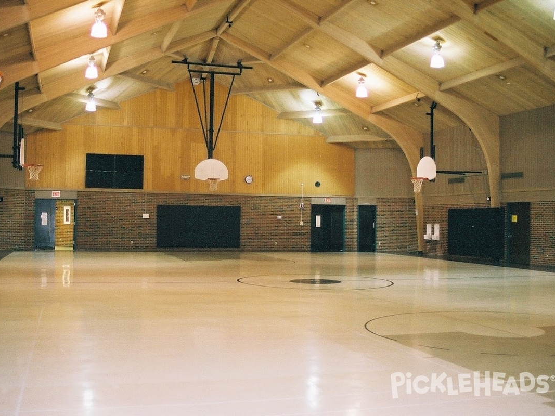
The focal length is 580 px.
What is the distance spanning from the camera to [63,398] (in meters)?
4.33

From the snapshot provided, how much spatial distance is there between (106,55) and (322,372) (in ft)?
45.2

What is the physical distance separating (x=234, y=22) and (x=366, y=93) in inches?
177

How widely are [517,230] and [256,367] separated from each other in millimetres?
15483

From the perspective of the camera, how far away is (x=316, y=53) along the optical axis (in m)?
17.6

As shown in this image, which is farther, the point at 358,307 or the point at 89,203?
the point at 89,203

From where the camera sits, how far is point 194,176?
75.9 feet

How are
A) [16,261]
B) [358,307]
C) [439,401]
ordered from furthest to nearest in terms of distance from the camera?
[16,261]
[358,307]
[439,401]

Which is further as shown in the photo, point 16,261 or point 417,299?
point 16,261

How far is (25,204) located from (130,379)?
741 inches

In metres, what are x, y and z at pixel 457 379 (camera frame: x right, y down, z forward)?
(1.56, 1.48, 5.02)

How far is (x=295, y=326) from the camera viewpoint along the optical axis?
745 cm

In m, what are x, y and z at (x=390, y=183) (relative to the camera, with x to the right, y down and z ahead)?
(4.86, -1.06, 24.91)

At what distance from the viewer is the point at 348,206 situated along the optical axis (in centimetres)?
2490

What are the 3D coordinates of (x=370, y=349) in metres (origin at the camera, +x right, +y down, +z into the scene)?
(0.98, 1.50, 6.14)

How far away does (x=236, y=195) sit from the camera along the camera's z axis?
23735 millimetres

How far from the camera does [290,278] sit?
1321 cm

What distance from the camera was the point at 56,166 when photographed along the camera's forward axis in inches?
859

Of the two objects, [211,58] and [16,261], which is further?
[211,58]

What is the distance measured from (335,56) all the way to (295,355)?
13087 mm

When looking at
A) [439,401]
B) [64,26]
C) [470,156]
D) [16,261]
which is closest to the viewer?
[439,401]

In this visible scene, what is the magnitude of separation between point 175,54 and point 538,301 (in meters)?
14.0

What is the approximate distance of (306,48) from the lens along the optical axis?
57.1ft
